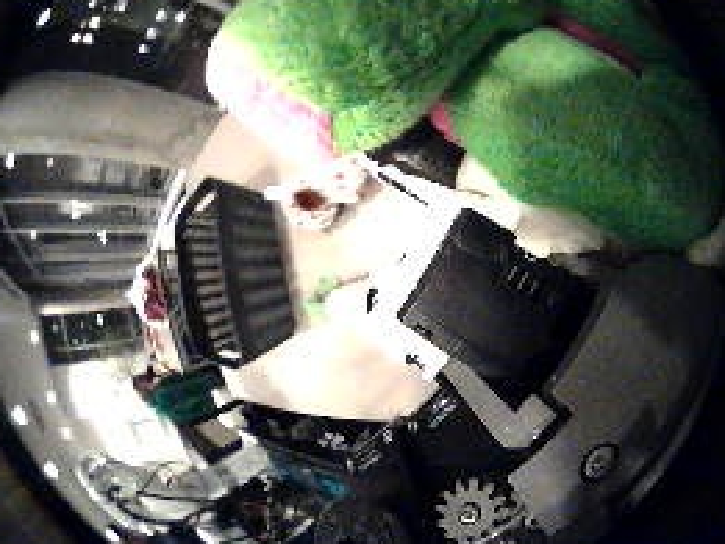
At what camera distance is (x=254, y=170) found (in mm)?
440

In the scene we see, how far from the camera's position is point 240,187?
34.3 centimetres

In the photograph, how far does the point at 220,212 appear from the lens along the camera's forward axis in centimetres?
30.0

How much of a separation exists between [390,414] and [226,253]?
394mm

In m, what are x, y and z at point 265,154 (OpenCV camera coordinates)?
(-0.232, -0.276, 0.416)

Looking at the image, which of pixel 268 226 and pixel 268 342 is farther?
pixel 268 226

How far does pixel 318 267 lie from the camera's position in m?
0.373

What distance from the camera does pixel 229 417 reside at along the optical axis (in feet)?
5.194

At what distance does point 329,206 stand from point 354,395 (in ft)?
1.115

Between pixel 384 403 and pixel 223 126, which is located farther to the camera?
pixel 223 126

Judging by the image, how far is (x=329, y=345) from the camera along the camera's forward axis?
0.382 meters

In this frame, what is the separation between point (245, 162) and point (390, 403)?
0.637 m

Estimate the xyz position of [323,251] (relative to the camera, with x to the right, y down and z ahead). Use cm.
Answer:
(-6.8, -3.6, 36.3)

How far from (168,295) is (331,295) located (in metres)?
1.708

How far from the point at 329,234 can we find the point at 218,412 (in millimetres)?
1644

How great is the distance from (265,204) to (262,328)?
0.252m

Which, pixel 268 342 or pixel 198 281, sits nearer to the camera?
pixel 268 342

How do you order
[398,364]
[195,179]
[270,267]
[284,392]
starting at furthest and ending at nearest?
[195,179], [284,392], [270,267], [398,364]

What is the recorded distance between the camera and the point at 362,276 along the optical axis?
333 mm

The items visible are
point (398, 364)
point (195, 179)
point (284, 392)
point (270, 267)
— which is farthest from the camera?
point (195, 179)

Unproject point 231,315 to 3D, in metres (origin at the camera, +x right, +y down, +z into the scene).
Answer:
(-0.204, 0.073, 0.296)

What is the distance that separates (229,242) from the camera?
1.018ft

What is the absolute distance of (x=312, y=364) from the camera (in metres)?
0.411
